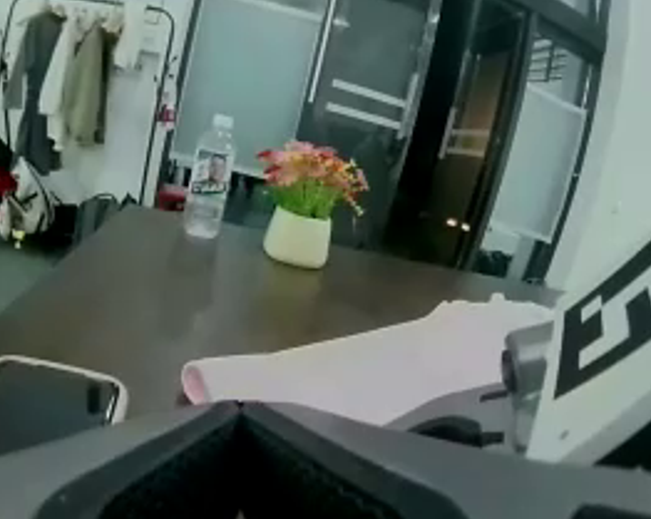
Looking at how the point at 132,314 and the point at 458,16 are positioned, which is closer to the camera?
the point at 132,314

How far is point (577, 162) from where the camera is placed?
321.7 centimetres

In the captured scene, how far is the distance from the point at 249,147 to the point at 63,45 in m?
1.43

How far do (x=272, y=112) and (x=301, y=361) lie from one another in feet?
8.20

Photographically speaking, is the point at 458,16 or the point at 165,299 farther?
the point at 458,16

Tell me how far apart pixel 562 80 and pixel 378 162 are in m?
2.00

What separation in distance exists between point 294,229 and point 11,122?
2146 mm

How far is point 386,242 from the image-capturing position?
3.37 meters

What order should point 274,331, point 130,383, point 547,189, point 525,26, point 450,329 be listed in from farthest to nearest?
point 547,189 → point 525,26 → point 450,329 → point 274,331 → point 130,383

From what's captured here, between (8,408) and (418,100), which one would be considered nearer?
(8,408)

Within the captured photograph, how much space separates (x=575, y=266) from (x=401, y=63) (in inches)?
89.91

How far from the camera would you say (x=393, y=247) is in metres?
3.48

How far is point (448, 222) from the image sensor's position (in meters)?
3.37

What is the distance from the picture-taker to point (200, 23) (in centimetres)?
219.1

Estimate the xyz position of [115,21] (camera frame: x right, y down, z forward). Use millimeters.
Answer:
(-1059, -1267, 1525)

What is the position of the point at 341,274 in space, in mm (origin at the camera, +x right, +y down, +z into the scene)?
(26, 24, 608)

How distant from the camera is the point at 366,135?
2.70 m

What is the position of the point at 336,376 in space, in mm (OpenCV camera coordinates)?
(11, 98, 319)

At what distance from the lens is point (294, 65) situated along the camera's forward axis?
2.45m

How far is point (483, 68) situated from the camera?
120.35 inches

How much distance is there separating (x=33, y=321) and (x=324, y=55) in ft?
8.56

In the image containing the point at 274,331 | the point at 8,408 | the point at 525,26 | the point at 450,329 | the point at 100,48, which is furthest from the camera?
the point at 525,26

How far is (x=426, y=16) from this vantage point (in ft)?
8.20
